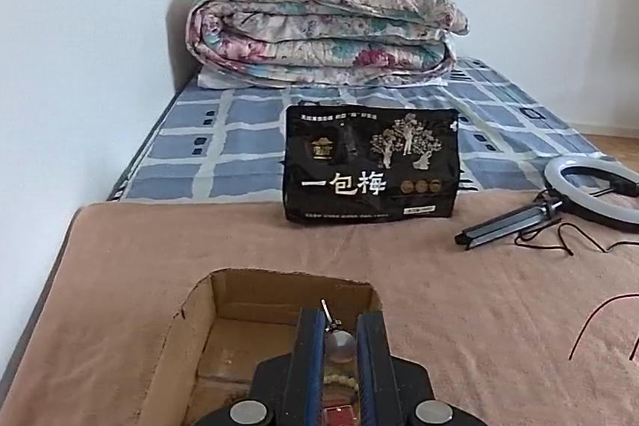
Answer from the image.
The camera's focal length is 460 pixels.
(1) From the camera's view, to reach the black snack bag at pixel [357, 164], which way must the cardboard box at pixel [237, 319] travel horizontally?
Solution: right
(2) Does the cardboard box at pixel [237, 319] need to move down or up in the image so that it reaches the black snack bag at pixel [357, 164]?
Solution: up
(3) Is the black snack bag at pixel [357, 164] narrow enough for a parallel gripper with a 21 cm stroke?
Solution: yes
